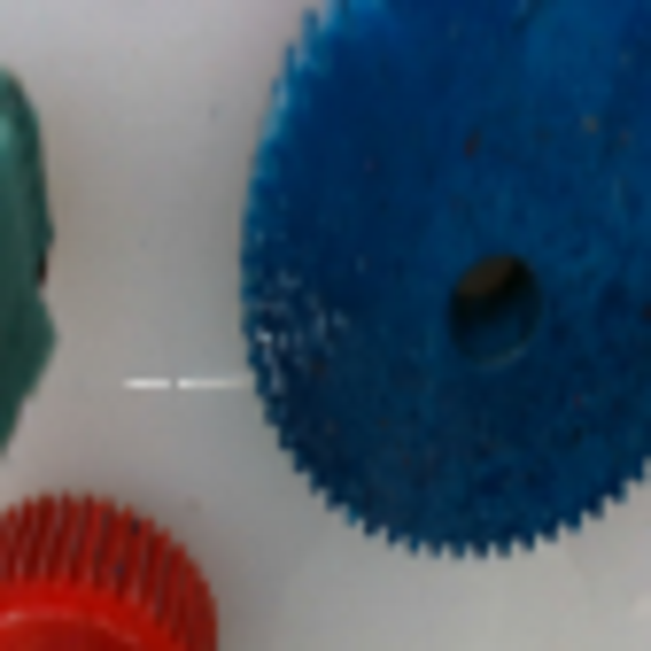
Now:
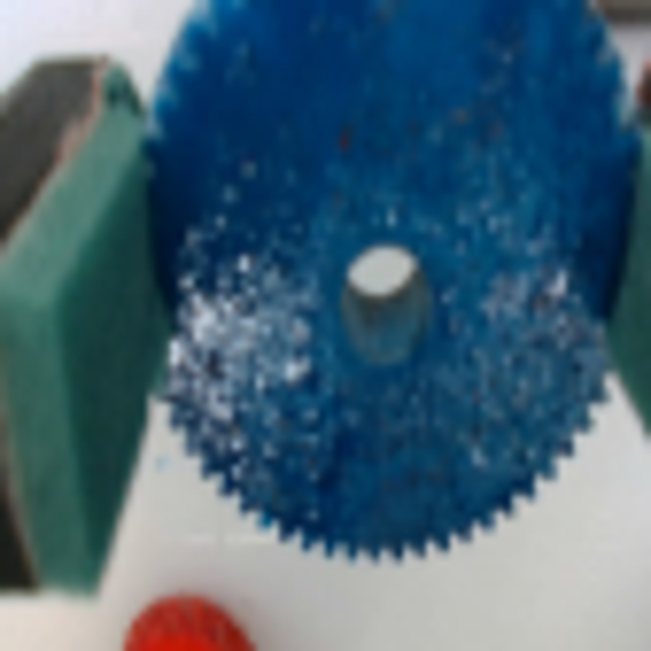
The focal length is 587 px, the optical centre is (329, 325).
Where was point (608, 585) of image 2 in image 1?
out of view
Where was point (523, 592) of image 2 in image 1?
out of view
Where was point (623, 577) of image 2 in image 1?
out of view
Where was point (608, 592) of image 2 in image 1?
out of view
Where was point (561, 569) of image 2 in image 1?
out of view
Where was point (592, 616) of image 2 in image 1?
out of view
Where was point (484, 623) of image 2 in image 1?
out of view
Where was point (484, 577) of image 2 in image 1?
out of view
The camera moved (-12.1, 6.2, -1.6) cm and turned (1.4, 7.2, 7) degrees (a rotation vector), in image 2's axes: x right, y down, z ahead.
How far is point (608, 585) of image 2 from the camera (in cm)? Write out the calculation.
In image 1: out of view, so can't triangulate
Depth ≈ 37.4 cm
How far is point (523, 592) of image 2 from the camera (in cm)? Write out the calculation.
In image 1: out of view, so can't triangulate
Depth ≈ 36.5 cm
